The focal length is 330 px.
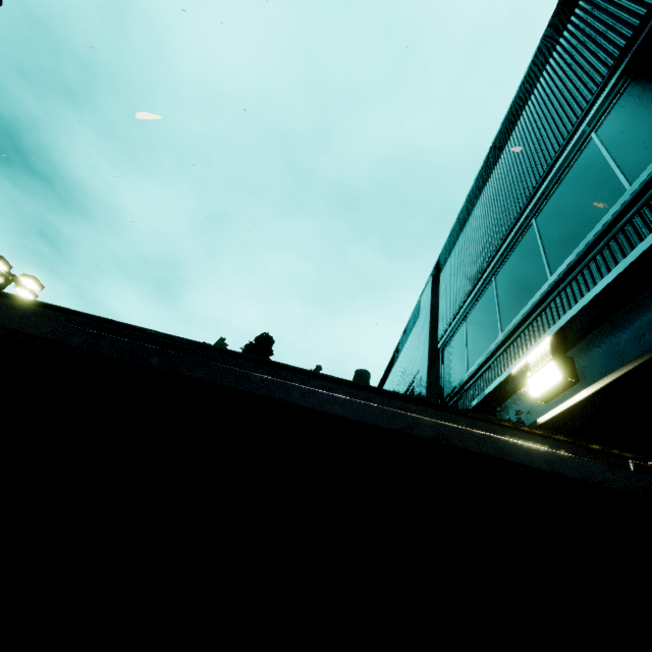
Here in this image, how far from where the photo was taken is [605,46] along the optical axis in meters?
3.78

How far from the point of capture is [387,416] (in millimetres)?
1627

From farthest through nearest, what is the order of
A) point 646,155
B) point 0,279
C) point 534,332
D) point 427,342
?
point 0,279
point 427,342
point 534,332
point 646,155

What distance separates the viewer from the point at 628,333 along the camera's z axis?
8.30 feet

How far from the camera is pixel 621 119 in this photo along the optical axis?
3391mm

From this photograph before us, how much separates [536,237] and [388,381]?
948 cm

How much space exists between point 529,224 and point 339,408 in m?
4.69

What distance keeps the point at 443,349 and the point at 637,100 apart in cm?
502

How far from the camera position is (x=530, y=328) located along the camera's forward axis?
12.8ft

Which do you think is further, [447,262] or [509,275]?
[447,262]

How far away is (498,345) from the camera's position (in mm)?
4602

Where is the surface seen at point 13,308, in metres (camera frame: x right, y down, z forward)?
(-1.78, -0.10, 1.86)

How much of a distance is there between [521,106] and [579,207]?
3.29m

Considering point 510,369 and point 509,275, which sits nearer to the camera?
point 510,369

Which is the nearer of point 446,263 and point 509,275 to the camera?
point 509,275

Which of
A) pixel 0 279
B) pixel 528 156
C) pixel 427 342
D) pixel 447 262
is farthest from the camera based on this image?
pixel 0 279

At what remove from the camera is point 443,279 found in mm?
8539

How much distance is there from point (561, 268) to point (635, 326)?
4.18 feet

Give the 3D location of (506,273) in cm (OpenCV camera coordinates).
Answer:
(288, -84, 520)

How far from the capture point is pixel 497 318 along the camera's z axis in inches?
202

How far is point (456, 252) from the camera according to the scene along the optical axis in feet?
26.0

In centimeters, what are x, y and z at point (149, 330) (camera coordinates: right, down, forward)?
(-98, 3, 180)

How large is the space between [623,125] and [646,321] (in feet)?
7.64
